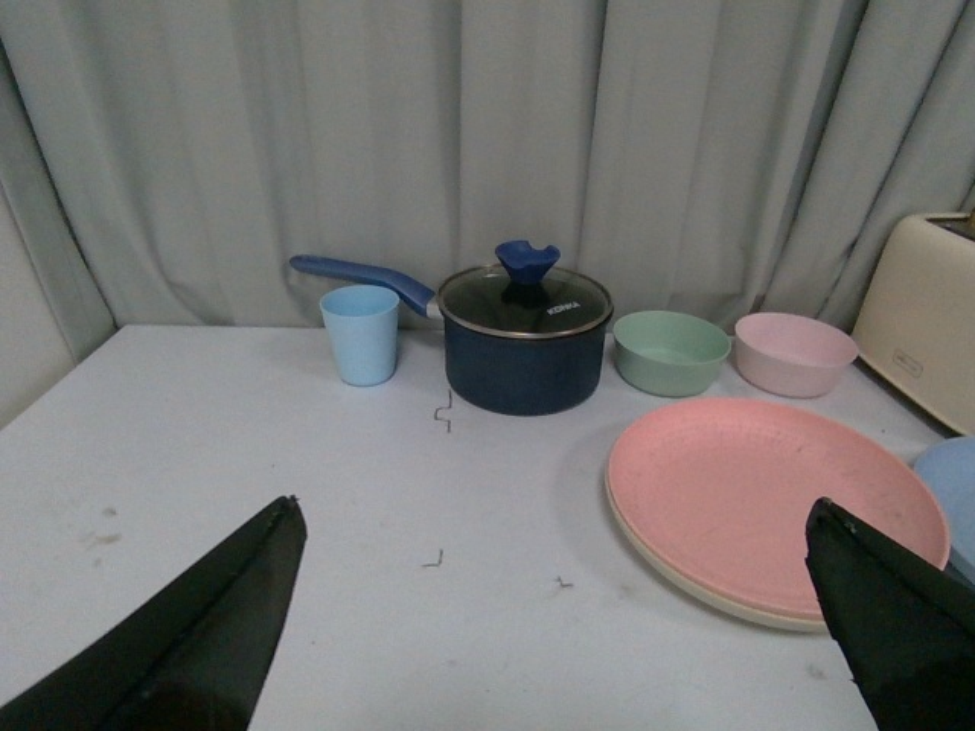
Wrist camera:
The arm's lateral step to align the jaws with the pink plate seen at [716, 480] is 17.5 cm to the right.
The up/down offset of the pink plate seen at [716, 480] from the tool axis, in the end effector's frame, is 24.7 cm down.
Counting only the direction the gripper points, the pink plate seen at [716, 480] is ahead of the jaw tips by 30.0 cm.
